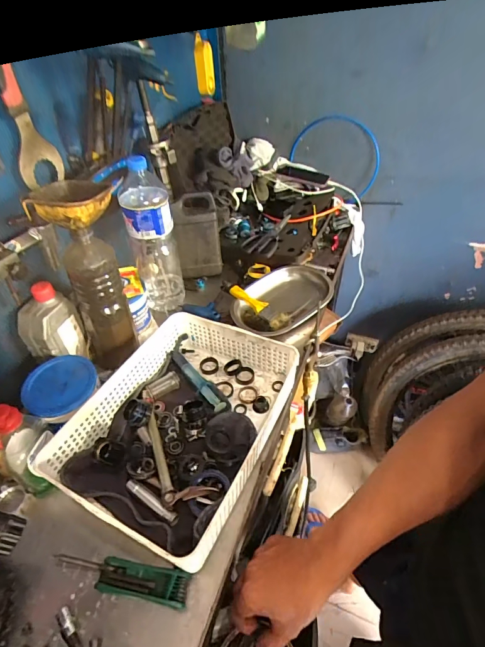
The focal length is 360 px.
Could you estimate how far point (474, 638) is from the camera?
0.997ft

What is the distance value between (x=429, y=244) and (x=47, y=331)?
1.069 meters

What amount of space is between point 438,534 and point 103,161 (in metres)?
0.709

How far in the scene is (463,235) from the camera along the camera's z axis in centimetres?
107.7

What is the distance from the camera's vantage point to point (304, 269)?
80.2 centimetres

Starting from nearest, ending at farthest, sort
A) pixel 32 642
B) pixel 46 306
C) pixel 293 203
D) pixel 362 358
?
pixel 32 642 → pixel 46 306 → pixel 293 203 → pixel 362 358

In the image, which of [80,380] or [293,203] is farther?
[293,203]

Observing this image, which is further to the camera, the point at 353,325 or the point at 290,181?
the point at 353,325

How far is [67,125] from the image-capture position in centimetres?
55.6

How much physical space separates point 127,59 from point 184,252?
36.4cm

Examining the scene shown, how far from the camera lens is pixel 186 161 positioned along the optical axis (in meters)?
0.829

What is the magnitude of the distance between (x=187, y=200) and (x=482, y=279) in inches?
35.26

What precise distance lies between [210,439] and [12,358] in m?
0.336

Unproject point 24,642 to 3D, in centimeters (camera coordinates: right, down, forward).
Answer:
(-23.6, 34.6, 38.9)

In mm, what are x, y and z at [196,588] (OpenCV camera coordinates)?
(-53, 306, 416)

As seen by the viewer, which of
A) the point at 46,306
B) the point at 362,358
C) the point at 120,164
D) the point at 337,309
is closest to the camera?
the point at 46,306

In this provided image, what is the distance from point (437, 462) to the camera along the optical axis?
0.359 m

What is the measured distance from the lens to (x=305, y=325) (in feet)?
2.368

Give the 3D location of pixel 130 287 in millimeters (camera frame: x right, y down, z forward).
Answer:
(-214, -69, 688)

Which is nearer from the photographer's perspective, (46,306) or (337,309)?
(46,306)

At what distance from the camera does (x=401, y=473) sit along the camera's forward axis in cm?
37.4

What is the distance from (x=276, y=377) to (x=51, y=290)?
389mm

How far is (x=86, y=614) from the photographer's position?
0.408 meters
